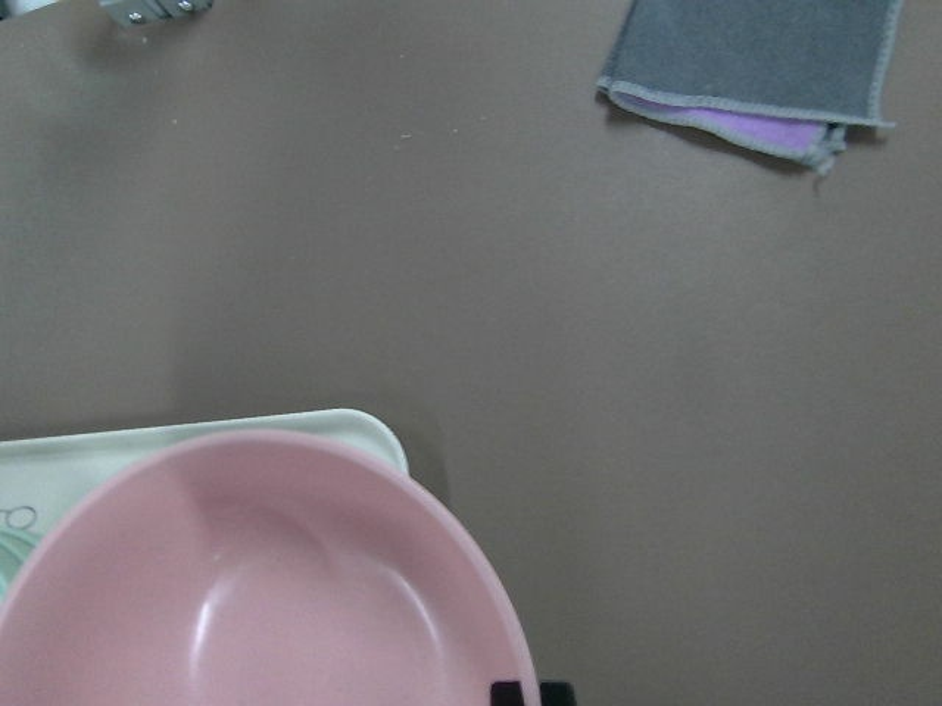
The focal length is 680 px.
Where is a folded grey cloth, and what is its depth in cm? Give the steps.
Pixel: (751, 61)
Opposite edges: (596, 88), (882, 88)
Apparent size = 882 - 596 = 286 px
Real size: about 13.7 cm
Depth = focal length * real size / apparent size = 680 * 13.7 / 286 = 32.6 cm
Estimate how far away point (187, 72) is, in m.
0.41
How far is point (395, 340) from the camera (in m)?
0.36
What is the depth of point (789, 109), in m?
0.33
